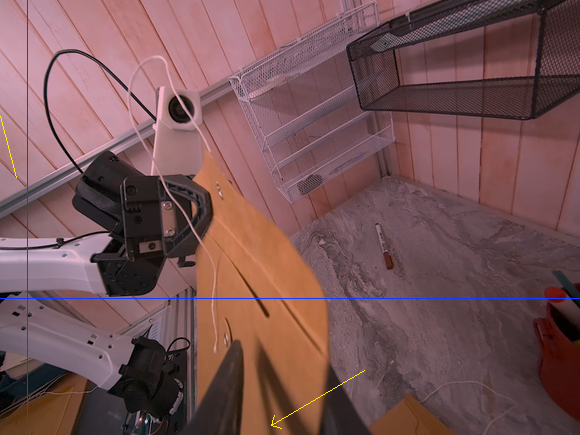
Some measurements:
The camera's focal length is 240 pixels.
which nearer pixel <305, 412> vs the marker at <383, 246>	pixel <305, 412>
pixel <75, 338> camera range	0.348 meters
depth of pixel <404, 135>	0.725 meters
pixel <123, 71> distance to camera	0.509 meters
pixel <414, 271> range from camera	0.505 meters
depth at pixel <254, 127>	0.618 meters
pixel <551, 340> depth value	0.275 meters
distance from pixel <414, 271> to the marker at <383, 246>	0.089 meters
